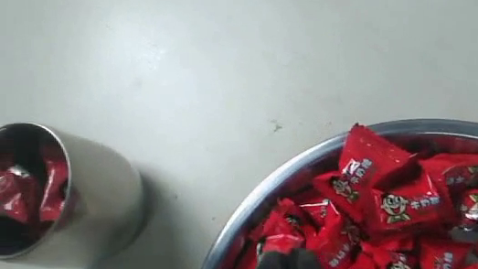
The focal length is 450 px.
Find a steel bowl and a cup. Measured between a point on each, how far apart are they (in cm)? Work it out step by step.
Steel bowl: pixel (444, 135), depth ≈ 21.9 cm
Cup: pixel (100, 220), depth ≈ 23.5 cm
Gap across the image ≈ 17.8 cm
Depth gap = 23.5 - 21.9 = 1.6 cm
Distance = √(gap across the image² + depth gap²) = √(17.8² + 1.6²) = 17.9 cm
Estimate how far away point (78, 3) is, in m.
0.334
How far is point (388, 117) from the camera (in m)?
0.263
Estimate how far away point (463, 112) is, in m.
0.254
